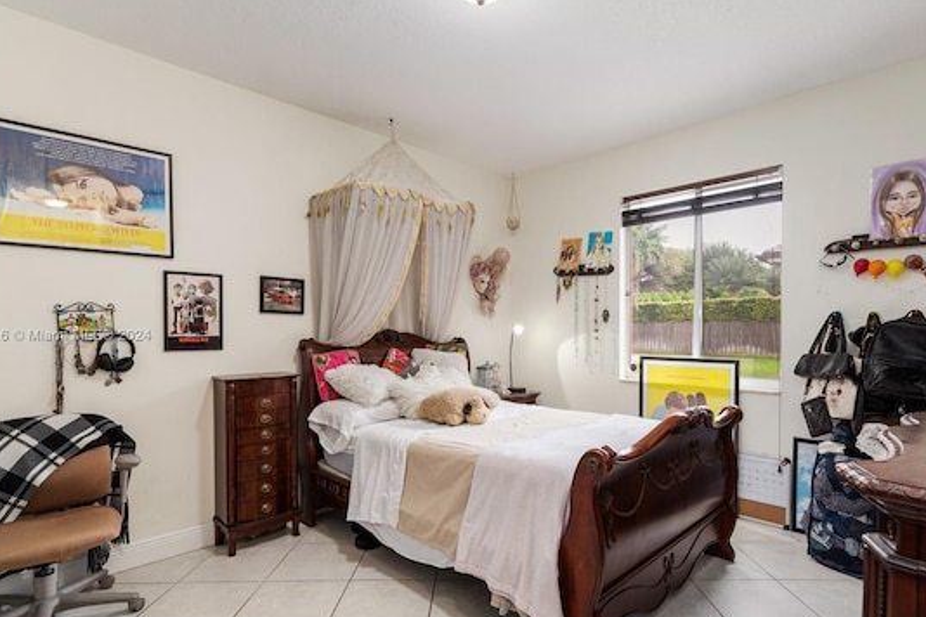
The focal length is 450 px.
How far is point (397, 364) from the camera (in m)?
3.531
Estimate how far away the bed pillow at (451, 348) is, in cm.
395.5
